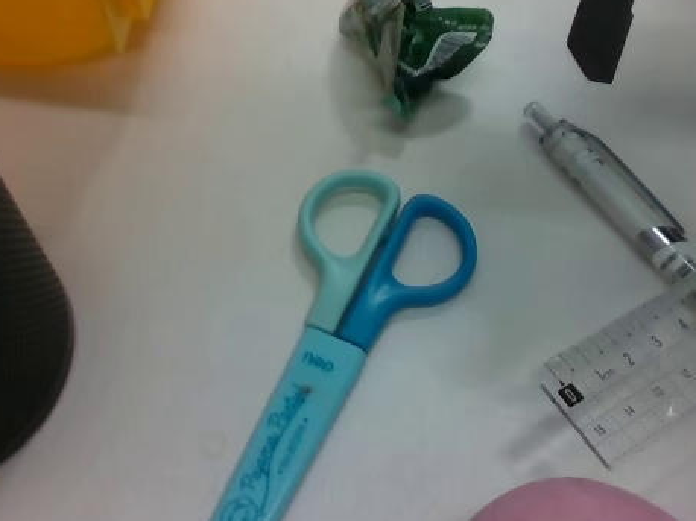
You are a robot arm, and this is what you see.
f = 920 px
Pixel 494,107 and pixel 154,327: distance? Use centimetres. 12.8
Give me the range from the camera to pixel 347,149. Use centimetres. 28.9
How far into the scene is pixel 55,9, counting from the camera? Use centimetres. 26.2
